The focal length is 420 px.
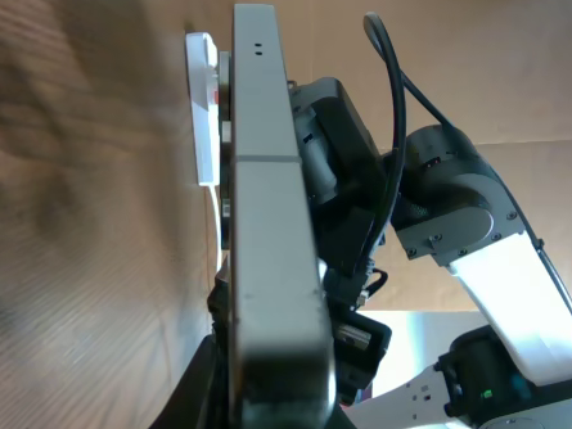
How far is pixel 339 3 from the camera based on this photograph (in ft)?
2.984

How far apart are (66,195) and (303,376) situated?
0.849ft

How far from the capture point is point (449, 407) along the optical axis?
1.350ft

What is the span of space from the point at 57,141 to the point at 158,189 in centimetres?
17.7

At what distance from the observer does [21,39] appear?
0.737ft

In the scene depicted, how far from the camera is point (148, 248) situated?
15.74 inches

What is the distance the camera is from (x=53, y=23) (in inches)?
10.04

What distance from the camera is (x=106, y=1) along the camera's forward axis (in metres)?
0.327

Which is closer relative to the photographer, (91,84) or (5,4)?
(5,4)

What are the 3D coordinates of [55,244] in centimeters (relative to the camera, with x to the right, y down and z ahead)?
(-14.3, 1.9, 25.2)

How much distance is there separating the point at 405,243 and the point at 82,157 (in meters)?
0.227

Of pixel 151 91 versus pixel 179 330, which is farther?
pixel 179 330

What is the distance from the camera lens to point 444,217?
0.248 metres

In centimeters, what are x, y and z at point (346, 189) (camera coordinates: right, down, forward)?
(3.7, -1.6, 26.1)

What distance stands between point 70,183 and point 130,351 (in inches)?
6.41

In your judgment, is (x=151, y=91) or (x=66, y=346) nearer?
(x=66, y=346)

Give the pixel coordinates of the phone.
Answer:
(269, 235)

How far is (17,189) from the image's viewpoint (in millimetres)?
219
